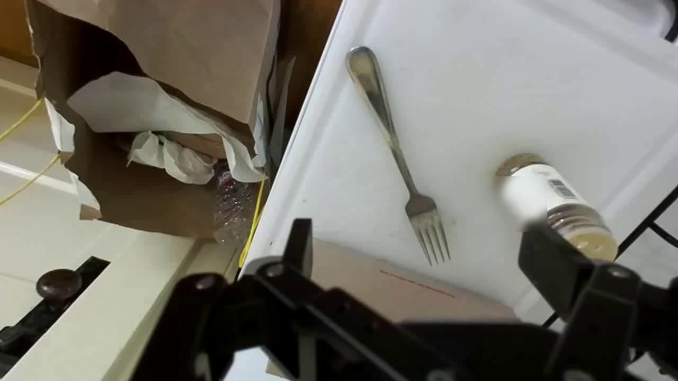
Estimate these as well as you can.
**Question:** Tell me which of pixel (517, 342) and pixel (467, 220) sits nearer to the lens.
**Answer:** Should be pixel (517, 342).

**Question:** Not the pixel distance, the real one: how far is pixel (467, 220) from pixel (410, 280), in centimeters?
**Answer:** Straight line: 7.7 centimetres.

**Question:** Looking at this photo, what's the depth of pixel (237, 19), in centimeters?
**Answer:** About 50.4 centimetres from the camera.

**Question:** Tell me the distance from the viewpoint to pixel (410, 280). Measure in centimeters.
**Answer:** Maybe 36.6 centimetres.

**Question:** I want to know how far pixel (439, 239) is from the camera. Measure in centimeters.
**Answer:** It's 36.0 centimetres away.

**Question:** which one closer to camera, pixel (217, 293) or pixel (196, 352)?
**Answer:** I'd say pixel (196, 352).

